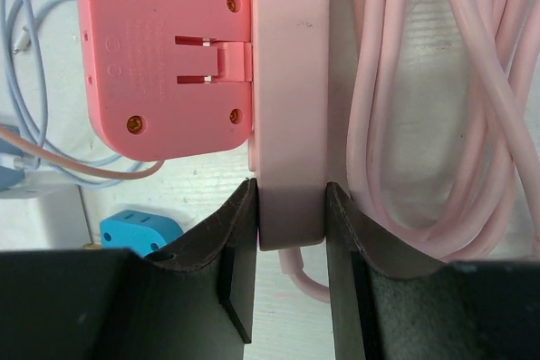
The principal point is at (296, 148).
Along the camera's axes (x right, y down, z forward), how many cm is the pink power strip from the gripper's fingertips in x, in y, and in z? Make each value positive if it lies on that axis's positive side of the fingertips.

(-0.1, -4.9, -2.1)

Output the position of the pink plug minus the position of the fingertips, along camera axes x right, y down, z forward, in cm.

(-4.1, -4.6, -3.4)

